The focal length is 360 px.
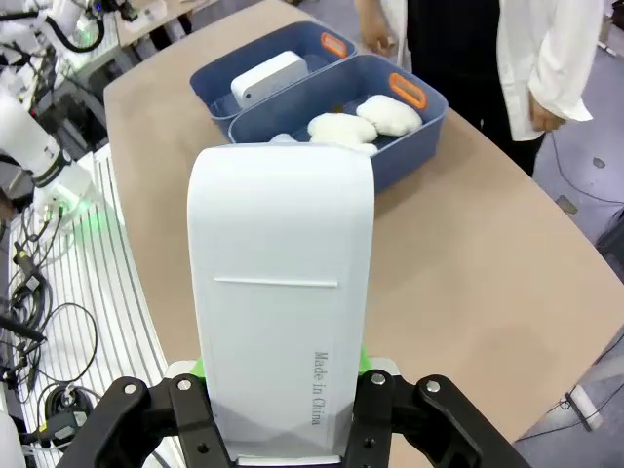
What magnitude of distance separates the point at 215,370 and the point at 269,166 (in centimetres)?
6.0

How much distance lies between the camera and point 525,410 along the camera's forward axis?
0.971 ft

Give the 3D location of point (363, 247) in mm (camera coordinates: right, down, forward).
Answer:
(14, 0, 86)

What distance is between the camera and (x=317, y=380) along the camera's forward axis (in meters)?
0.096

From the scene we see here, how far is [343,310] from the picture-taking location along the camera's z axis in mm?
90

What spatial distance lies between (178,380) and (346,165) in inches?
3.21

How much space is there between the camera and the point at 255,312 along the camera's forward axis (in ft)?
0.296

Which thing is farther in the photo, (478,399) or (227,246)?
(478,399)

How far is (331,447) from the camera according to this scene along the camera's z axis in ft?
0.342

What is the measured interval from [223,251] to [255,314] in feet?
0.062

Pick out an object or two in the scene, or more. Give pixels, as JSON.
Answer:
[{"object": "basket", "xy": [216, 73]}]

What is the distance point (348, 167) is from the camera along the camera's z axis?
8.4 centimetres

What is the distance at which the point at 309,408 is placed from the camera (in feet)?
0.326

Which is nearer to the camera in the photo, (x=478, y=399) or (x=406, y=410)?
(x=406, y=410)

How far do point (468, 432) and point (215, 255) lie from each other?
0.262ft

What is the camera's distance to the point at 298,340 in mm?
92

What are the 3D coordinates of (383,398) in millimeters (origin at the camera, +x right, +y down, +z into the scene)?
(23, 45, 97)
